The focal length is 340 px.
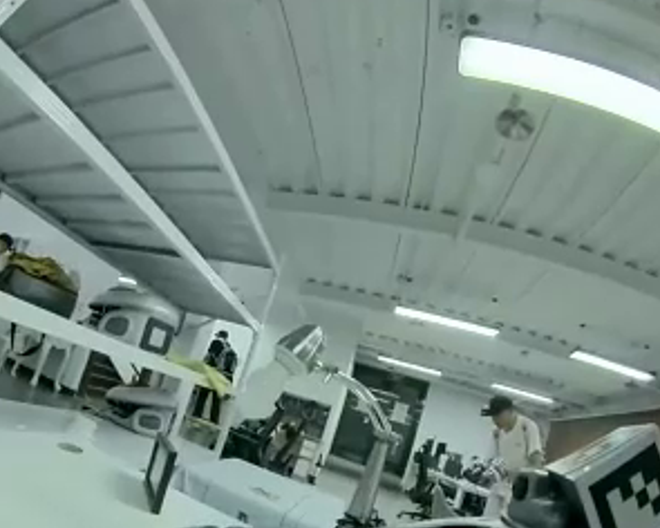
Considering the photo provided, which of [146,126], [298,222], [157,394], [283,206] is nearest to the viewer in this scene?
[146,126]

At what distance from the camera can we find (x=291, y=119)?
2452 mm

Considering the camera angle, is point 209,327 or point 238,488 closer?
point 238,488

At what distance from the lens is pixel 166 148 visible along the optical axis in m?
1.285

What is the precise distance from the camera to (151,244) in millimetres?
1184

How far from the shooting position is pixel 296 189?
10.395 feet

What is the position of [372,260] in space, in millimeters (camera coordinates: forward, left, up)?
(3982, -477, 42)

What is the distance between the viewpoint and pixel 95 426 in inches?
43.07

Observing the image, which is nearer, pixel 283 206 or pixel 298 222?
pixel 283 206

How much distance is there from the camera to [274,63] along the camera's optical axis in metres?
2.049

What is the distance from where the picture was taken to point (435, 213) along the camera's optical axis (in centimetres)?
299.1

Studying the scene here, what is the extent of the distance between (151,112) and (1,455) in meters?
1.183

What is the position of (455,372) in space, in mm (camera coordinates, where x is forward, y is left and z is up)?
(5483, -2119, -1675)

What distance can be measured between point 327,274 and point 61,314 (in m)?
3.792

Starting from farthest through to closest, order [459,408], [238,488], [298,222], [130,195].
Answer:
[459,408], [298,222], [238,488], [130,195]

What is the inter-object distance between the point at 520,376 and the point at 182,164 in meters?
6.097

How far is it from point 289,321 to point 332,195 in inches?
87.55

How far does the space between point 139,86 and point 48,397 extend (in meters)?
3.076

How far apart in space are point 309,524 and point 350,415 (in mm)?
4988

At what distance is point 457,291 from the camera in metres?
4.123

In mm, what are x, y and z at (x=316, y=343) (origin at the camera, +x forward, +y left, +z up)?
(438, 15, -102)

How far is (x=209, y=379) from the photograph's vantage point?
1391 millimetres
